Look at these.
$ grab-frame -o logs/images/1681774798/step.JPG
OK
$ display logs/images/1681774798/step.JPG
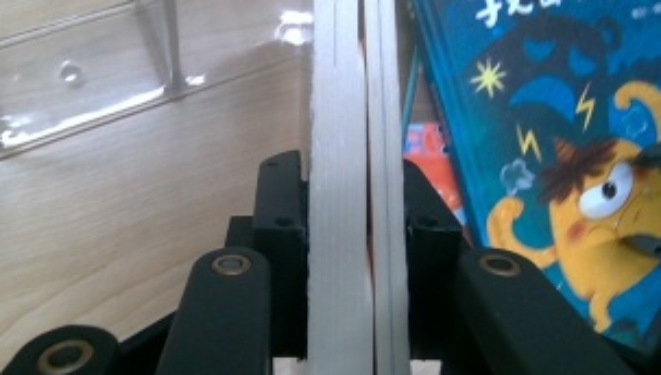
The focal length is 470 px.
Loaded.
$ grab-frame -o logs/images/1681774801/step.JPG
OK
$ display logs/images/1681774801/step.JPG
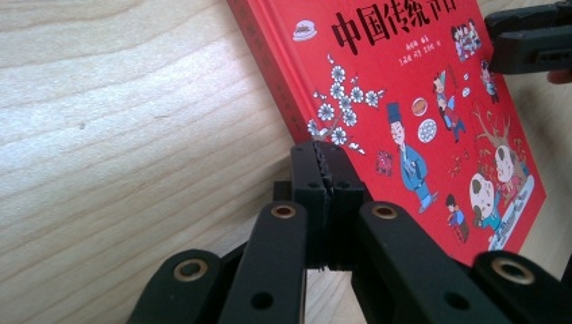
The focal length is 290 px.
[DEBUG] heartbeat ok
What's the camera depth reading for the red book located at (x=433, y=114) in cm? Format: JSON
{"value_cm": 14.3}
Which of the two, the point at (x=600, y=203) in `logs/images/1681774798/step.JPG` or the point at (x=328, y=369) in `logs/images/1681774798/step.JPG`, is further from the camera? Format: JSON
{"value": "point at (x=600, y=203) in `logs/images/1681774798/step.JPG`"}
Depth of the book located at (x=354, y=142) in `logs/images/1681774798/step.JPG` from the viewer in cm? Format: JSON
{"value_cm": 8.7}
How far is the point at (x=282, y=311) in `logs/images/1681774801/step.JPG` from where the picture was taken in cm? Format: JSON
{"value_cm": 4.6}
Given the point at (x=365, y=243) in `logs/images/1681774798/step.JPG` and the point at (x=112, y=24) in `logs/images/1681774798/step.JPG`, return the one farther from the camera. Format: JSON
{"value": "point at (x=112, y=24) in `logs/images/1681774798/step.JPG`"}
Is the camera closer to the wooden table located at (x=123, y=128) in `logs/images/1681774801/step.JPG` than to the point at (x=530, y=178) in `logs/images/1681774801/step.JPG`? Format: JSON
{"value": true}
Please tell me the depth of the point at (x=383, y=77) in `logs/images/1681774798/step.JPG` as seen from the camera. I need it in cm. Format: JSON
{"value_cm": 9.1}
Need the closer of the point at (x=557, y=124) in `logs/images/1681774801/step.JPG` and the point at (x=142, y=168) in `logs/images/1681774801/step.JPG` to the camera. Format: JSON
{"value": "point at (x=142, y=168) in `logs/images/1681774801/step.JPG`"}
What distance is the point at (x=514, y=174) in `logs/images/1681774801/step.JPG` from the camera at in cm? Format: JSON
{"value_cm": 18.7}
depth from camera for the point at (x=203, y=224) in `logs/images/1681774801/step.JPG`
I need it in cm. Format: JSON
{"value_cm": 8.9}
